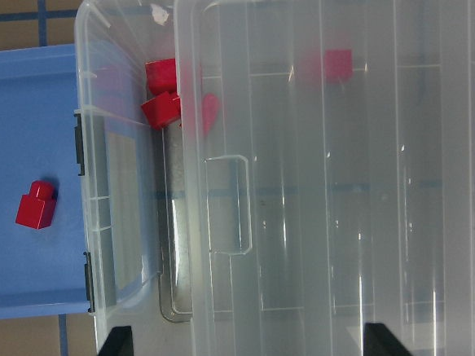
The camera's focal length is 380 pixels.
what in-plane offset gets the end effector aligned with the red block at (36, 211) in the wrist cam view
(in cm) Answer in a sentence.
Answer:
For the TCP to aim directly at the red block at (36, 211), the required in-plane correction is 23.8 centimeters left and 0.5 centimeters up.
How far is the blue tray at (15, 270) displaced sideways from the gripper fingers in cm? Answer in a sentence.
Answer:
To line the gripper up with the blue tray at (15, 270), it needs to move 28.2 centimeters left.
